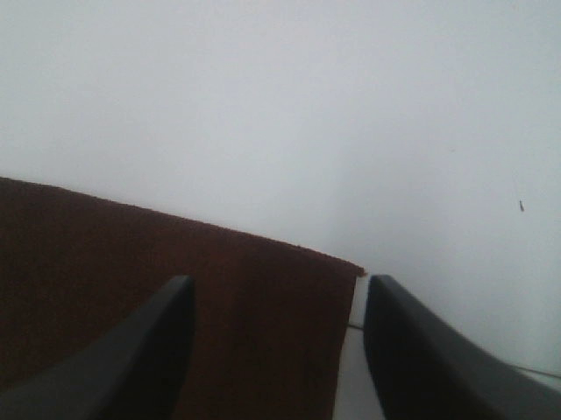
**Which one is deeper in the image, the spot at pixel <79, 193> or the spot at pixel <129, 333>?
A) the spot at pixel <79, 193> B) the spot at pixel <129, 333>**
A)

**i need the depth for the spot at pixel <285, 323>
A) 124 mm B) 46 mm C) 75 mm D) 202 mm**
D)

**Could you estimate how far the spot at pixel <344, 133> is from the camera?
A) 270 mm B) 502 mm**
A)

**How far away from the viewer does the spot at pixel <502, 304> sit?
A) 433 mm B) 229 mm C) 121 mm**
B)

